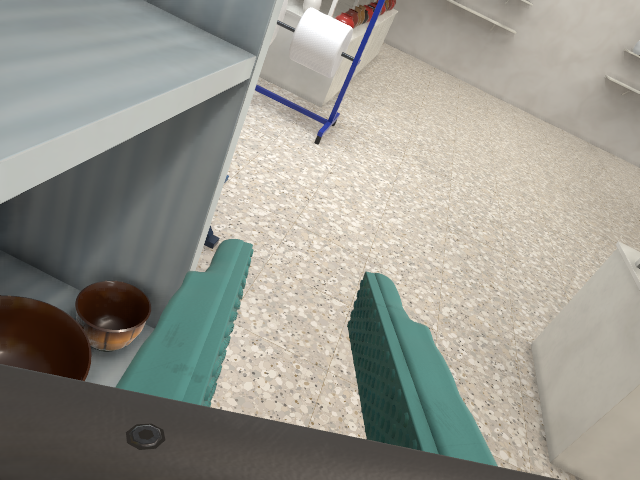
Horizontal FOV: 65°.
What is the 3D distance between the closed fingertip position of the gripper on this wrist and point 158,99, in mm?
201

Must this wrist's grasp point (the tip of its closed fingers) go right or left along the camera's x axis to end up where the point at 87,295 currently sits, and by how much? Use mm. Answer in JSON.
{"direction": "left", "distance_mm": 273}

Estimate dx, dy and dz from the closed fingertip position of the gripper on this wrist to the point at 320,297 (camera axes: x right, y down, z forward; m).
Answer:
(0.009, 0.235, 2.024)

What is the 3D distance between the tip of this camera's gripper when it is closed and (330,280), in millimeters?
2158

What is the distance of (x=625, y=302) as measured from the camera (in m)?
1.974

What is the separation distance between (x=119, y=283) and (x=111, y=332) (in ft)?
0.261

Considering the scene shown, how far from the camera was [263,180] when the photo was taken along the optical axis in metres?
2.838

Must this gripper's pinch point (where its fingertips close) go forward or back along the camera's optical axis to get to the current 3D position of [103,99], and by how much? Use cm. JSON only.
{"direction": "forward", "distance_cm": 10.7}

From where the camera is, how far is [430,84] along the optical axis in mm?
6502

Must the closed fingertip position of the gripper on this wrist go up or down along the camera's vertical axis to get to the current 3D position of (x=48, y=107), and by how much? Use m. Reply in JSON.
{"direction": "up", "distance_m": 0.086}

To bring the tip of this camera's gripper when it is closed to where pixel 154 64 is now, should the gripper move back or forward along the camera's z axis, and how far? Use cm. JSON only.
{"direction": "forward", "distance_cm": 17.7}

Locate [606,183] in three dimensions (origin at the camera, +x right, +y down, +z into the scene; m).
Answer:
(3.354, -0.661, 5.907)

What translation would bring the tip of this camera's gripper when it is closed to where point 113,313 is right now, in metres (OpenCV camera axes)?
(-0.258, 0.077, 0.461)

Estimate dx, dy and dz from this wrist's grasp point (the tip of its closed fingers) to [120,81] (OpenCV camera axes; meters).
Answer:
(-0.119, -0.117, 0.134)

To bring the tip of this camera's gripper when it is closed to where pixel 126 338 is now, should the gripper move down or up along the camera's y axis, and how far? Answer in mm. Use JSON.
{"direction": "down", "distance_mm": 99}

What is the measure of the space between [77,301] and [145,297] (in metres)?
0.078

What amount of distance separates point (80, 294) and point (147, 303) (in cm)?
7.6

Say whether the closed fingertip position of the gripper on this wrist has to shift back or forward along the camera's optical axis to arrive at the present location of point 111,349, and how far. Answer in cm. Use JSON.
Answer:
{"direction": "forward", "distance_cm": 41.8}

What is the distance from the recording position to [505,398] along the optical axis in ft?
7.048

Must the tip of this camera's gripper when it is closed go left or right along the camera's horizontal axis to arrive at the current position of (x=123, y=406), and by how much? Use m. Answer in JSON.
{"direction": "left", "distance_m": 0.020}
